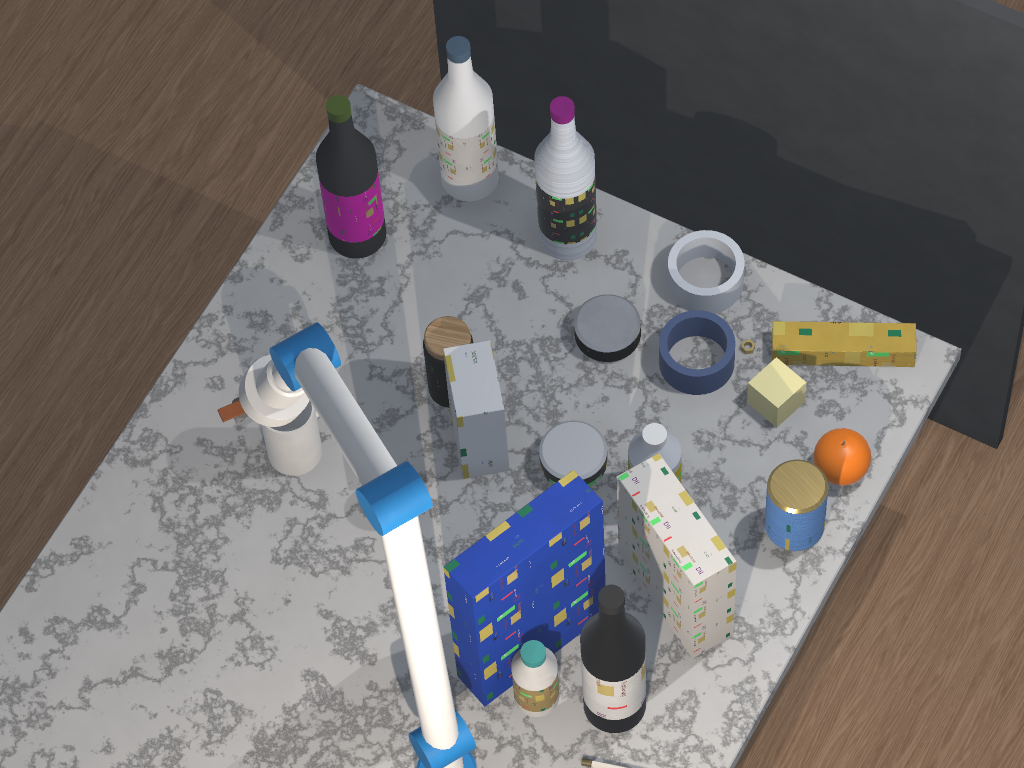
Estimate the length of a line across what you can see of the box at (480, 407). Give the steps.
Physical size ≈ 6.3 cm
Edges: (451, 413), (502, 404)
Size in the image = √((502 - 451)² + (413 - 404)²) = 52 px
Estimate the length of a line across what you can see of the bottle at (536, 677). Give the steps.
Physical size ≈ 5.2 cm
Edges: (513, 680), (557, 676)
Size in the image = √((557 - 513)² + (680 - 676)²) = 44 px
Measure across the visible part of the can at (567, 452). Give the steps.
Physical size ≈ 8.5 cm
Edges: (539, 450), (607, 455)
Size in the image = √((607 - 539)² + (455 - 450)²) = 68 px
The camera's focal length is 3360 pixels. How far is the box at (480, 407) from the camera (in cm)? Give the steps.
Distance = focal length · physical size / size in the image = 3360 · 6.3 / 52 = 407.1 cm
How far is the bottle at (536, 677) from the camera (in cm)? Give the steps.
Distance = focal length · physical size / size in the image = 3360 · 5.2 / 44 = 397.1 cm
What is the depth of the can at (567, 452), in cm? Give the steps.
Distance = focal length · physical size / size in the image = 3360 · 8.5 / 68 = 420.0 cm
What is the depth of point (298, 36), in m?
5.312
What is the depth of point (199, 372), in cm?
430.3
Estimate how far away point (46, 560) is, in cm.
418.0
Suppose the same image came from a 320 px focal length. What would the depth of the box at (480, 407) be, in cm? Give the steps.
Distance = focal length · physical size / size in the image = 320 · 6.3 / 52 = 38.8 cm
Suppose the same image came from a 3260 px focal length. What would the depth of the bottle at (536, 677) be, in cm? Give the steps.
Distance = focal length · physical size / size in the image = 3260 · 5.2 / 44 = 385.3 cm
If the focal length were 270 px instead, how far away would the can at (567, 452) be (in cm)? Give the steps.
Distance = focal length · physical size / size in the image = 270 · 8.5 / 68 = 33.8 cm
